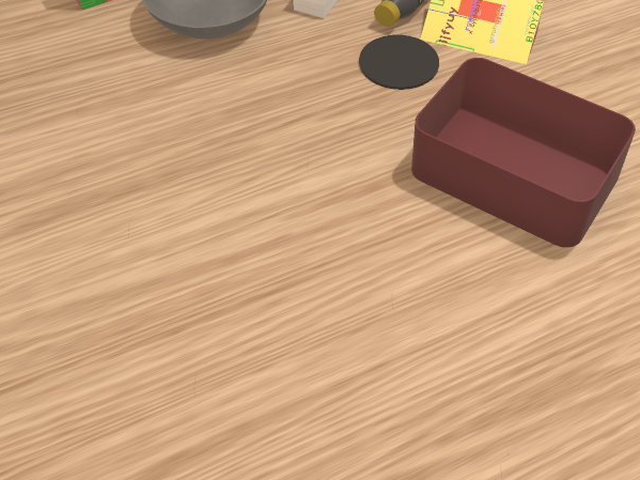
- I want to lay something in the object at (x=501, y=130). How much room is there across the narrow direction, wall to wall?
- 14 centimetres.
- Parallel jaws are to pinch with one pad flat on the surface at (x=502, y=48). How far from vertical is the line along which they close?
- 36°.
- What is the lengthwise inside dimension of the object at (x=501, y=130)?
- 20 centimetres.
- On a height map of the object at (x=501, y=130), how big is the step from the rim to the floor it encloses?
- 7 centimetres.
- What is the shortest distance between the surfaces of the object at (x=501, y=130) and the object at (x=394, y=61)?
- 6 centimetres.
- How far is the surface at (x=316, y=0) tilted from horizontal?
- 90°.
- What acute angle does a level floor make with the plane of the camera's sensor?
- 38°.
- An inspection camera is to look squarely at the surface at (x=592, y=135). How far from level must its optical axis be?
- 0°.
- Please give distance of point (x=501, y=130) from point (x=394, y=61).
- 17 centimetres.
